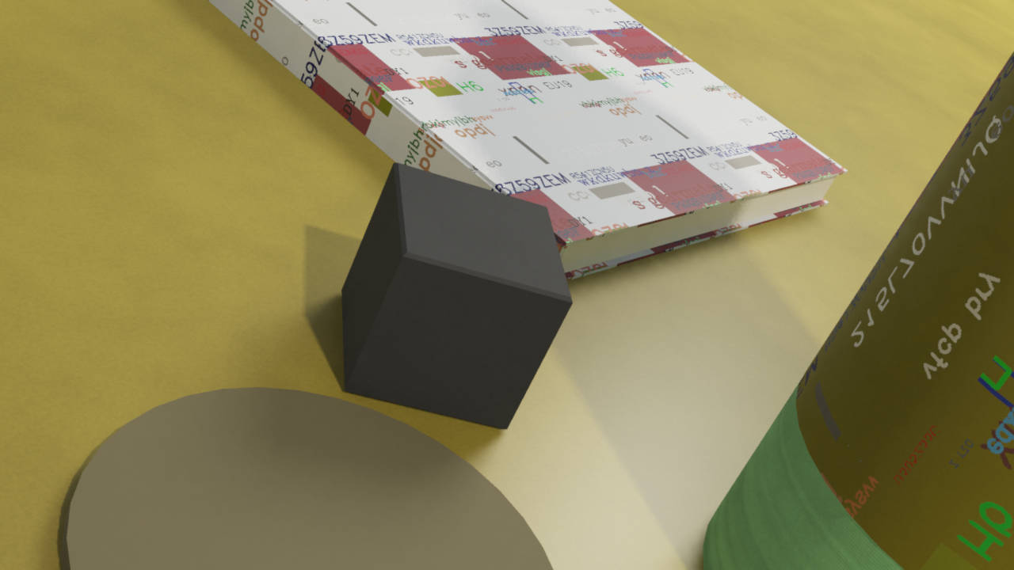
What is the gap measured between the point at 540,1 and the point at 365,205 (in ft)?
0.535

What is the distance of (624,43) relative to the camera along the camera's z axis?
475 millimetres

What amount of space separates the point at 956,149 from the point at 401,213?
106mm

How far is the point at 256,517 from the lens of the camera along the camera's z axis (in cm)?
23.3

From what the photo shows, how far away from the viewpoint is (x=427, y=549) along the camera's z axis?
243mm

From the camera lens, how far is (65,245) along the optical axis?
0.281 meters

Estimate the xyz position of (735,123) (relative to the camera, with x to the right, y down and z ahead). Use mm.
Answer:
(76, -54, 454)

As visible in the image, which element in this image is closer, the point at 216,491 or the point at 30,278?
the point at 216,491

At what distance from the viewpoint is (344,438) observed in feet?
0.849

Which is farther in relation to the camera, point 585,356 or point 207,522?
point 585,356

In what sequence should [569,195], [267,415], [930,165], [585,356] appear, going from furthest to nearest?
1. [930,165]
2. [569,195]
3. [585,356]
4. [267,415]

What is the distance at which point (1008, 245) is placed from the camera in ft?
0.705

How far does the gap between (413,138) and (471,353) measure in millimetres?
103

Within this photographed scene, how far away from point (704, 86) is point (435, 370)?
22.9 centimetres

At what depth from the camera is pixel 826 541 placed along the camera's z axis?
243mm

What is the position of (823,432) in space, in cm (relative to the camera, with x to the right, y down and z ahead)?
(5.8, 2.7, 24.7)

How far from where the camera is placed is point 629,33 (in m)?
0.486

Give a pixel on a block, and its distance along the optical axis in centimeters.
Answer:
(451,298), 26.6 centimeters
